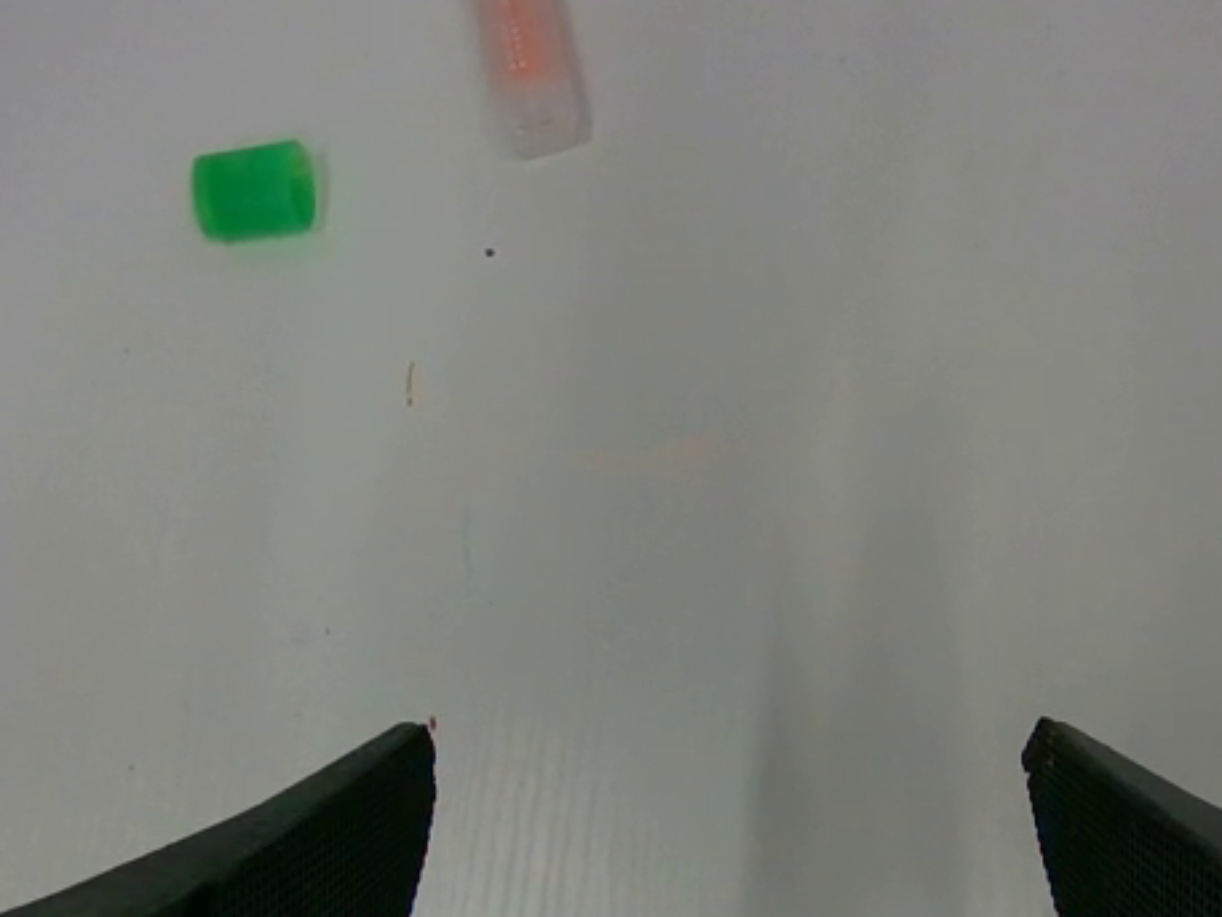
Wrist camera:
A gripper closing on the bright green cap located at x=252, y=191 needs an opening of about 35 mm.
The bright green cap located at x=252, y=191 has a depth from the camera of 302 mm.
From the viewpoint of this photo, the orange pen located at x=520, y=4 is 317 mm away.
